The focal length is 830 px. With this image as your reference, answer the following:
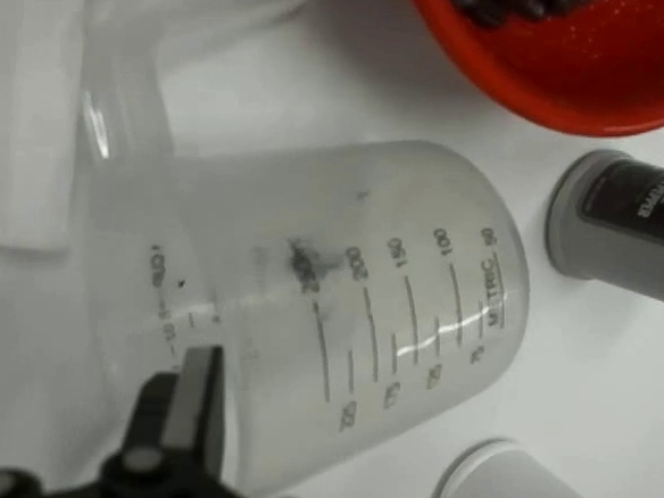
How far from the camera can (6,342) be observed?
20.4 cm

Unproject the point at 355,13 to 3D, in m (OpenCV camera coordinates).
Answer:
(0.006, -0.063, 0.226)

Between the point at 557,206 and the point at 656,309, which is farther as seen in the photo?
the point at 656,309

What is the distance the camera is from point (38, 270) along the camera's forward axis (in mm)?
202

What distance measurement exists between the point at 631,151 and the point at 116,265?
0.593 ft

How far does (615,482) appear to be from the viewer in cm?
34.1

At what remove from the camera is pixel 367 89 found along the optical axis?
235 mm

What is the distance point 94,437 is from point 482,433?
14.0cm

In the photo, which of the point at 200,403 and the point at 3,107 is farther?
the point at 3,107

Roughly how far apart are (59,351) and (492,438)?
0.161 m

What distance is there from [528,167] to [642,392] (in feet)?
0.389

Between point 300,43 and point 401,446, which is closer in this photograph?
point 300,43

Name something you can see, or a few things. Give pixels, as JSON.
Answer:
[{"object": "clear measuring jug", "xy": [380, 295]}]

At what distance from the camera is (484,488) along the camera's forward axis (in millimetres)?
292

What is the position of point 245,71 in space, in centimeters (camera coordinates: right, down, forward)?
(-2.3, -4.6, 21.5)

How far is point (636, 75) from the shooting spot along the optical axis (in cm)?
24.2

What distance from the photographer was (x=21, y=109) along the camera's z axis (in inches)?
7.19

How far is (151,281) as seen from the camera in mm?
211
